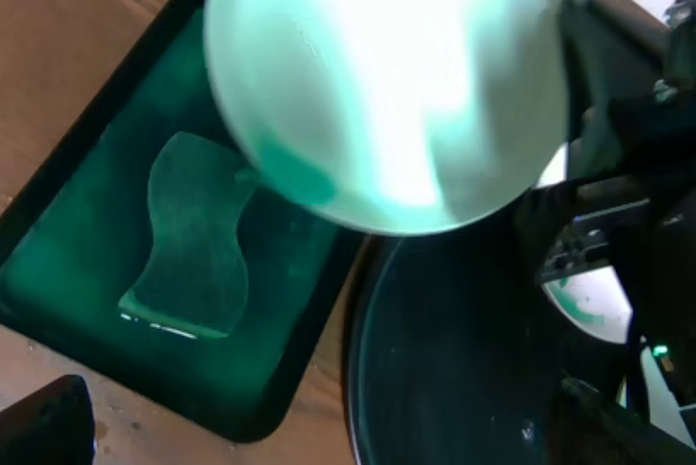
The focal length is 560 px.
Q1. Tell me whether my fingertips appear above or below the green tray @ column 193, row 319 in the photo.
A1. Below.

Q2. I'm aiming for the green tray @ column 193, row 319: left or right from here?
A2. Left.

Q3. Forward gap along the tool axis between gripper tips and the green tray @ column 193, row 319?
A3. 20.8 cm.

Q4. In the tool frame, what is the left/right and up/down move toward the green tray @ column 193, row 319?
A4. Left by 7.8 cm and down by 13.8 cm.

